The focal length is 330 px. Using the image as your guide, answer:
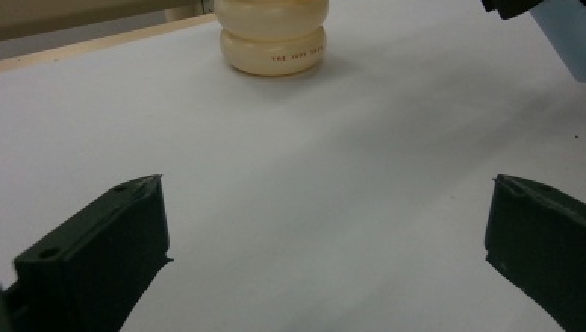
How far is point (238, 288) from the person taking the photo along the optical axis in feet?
0.504

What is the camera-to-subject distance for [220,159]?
8.69 inches

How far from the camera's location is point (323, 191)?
0.199 metres

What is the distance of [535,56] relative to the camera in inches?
13.67

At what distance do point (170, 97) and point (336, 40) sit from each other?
0.204 m

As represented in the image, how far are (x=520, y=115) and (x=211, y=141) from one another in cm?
24.6

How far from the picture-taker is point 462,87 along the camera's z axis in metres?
0.296

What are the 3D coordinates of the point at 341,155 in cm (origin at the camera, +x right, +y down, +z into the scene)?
(3.3, -0.7, 22.4)

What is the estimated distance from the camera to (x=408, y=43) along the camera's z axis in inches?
14.67

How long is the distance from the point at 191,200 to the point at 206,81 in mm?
147

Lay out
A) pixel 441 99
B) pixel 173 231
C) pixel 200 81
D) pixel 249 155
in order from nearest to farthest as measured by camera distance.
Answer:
1. pixel 173 231
2. pixel 249 155
3. pixel 441 99
4. pixel 200 81

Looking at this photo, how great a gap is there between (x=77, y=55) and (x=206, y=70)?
0.148m

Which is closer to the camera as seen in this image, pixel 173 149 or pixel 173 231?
pixel 173 231

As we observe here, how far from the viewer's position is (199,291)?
15.2 cm

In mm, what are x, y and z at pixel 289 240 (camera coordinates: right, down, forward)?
(-2, 39, 174)

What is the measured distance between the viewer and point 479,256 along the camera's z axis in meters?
0.165

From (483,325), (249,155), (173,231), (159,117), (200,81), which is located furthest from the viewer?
(200,81)

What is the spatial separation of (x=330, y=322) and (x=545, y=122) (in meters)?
0.239

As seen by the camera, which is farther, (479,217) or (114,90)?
(114,90)

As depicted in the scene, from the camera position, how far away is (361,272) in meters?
0.160

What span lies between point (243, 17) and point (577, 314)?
0.888ft

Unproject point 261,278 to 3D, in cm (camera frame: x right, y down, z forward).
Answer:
(-1.5, 5.4, 15.8)

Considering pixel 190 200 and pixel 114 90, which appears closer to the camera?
pixel 190 200
